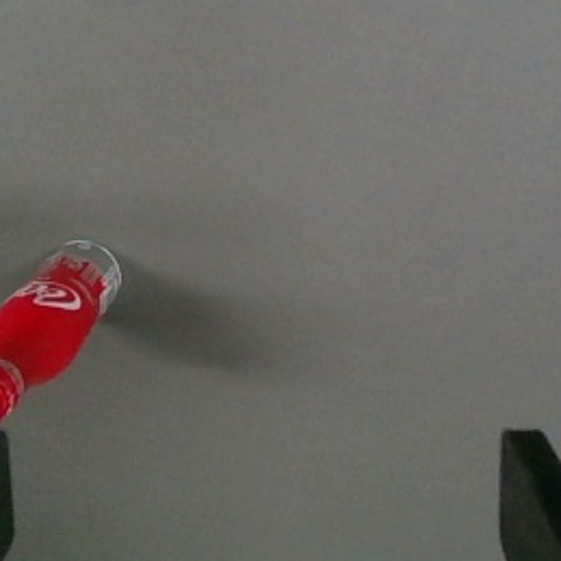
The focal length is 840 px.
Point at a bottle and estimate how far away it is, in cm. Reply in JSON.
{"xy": [40, 328], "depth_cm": 45.8}
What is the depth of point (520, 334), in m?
0.60
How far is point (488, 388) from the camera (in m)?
0.61
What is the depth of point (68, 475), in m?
0.62
